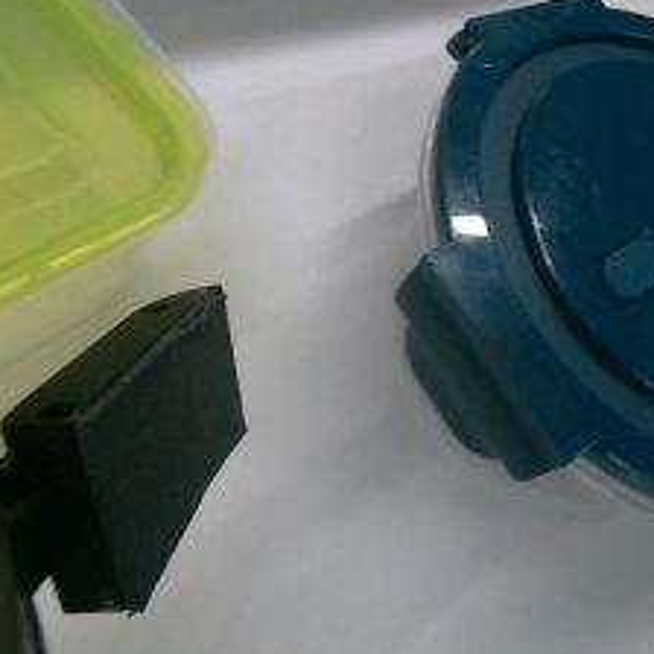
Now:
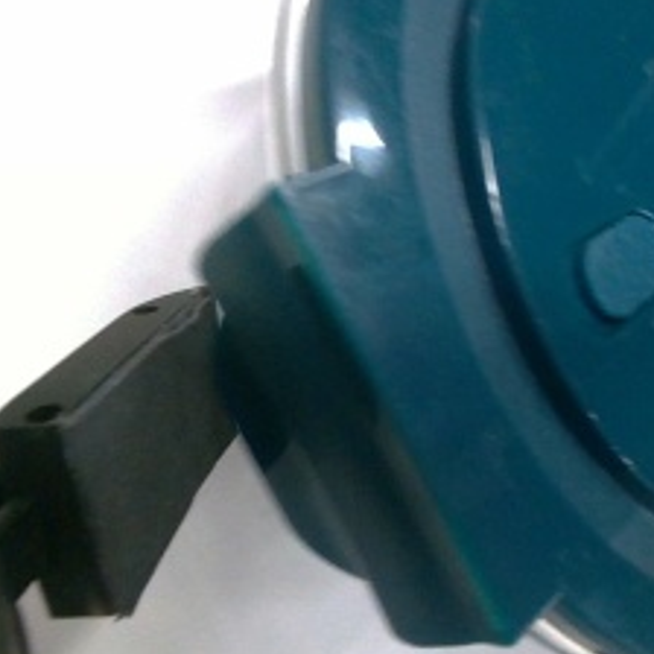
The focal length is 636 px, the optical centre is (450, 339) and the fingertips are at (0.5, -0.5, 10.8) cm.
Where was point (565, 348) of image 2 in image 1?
[594, 319]
